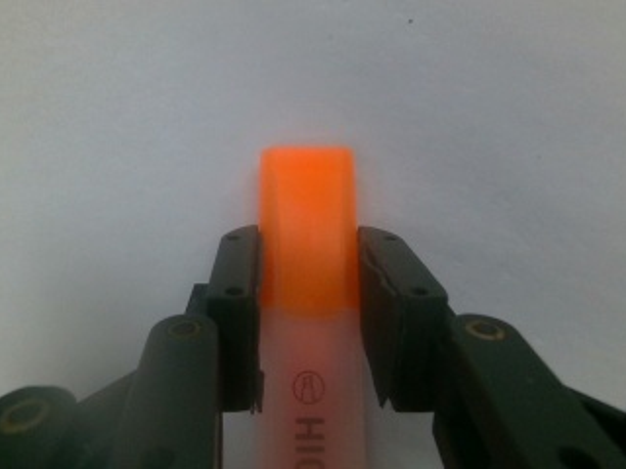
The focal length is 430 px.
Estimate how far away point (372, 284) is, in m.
0.08
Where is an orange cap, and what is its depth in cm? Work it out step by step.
Pixel: (308, 194)
Edge pixels: (305, 148), (309, 314)
Size in pixels = sqrt((309 - 305)**2 + (314 - 148)**2) = 166 px
Real size ~ 3.4 cm
Depth = focal length * real size / size in pixels = 430 * 3.4 / 166 = 8.8 cm
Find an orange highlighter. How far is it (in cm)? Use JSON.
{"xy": [312, 423], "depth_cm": 8.1}
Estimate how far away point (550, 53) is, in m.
0.12
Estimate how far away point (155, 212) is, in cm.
11.7
